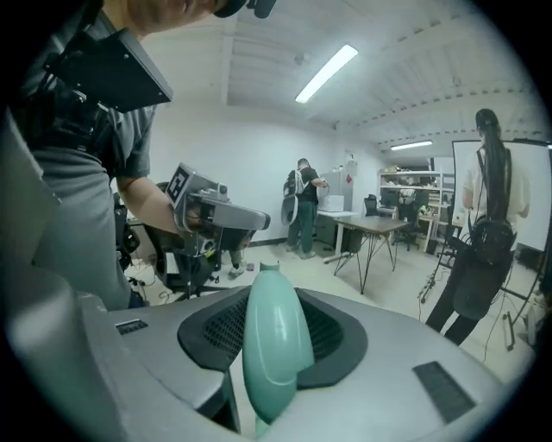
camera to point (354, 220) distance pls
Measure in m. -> Estimated at 1.634 m.
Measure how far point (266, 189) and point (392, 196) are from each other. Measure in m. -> approx 4.486 m
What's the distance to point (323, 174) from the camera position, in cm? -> Roughly 303.6 cm.
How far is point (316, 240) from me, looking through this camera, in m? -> The depth is 3.341 m.
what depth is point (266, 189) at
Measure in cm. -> That's 283.5 cm.
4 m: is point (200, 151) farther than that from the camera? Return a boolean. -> False
